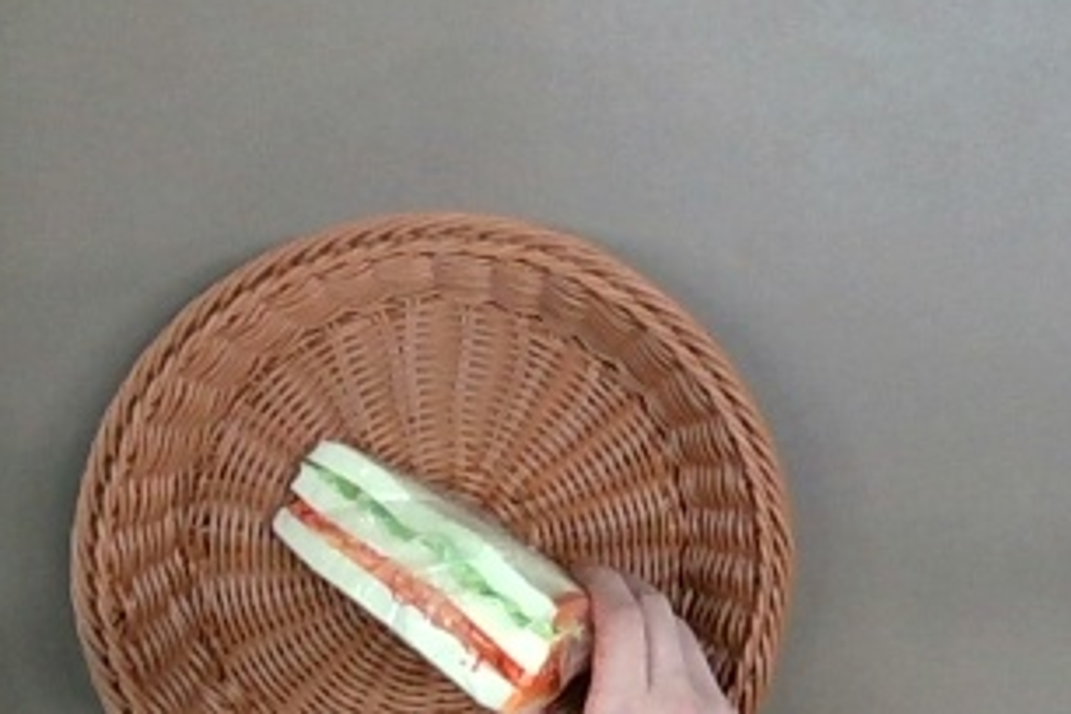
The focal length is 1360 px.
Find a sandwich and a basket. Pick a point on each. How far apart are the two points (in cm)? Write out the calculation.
Sandwich: pixel (432, 568), depth ≈ 50.9 cm
Basket: pixel (211, 593), depth ≈ 58.9 cm
Offset across the image ≈ 10.4 cm
Depth offset = 58.9 − 50.9 = 8.0 cm
Straight-line distance = √(offset across the image² + depth offset²) = √(10.4² + 8.0²) = 13.1 cm
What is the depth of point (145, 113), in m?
0.565
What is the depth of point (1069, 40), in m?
0.596
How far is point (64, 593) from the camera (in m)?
0.597
